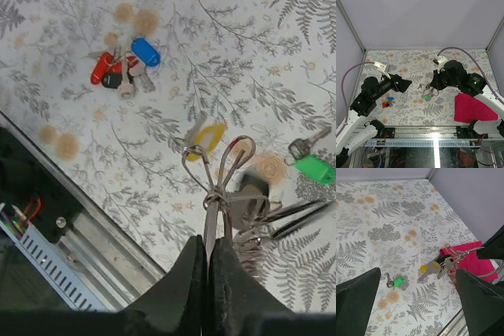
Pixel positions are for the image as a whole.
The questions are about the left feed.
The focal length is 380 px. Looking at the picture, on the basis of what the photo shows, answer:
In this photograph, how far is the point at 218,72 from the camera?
475mm

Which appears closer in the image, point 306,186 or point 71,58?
point 306,186

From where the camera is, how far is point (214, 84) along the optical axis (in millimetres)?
476

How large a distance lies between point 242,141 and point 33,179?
0.296 m

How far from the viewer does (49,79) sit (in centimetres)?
58.6

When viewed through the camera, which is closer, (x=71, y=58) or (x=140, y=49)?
(x=140, y=49)

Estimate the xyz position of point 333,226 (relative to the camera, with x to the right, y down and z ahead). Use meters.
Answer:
(0.182, 0.064, 0.396)

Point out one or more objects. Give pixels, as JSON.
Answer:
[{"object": "keyring", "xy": [223, 184]}]

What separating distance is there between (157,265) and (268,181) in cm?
17.6

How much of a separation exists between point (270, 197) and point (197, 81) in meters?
0.174

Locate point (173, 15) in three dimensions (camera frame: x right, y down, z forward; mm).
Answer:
(8, -198, 511)

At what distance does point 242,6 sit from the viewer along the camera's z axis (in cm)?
47.2

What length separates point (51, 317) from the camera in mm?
35

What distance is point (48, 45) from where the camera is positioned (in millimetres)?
594

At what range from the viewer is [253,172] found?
441 millimetres

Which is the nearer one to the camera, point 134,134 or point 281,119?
point 281,119

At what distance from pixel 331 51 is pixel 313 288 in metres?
0.269

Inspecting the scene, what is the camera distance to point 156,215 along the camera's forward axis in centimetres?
48.8
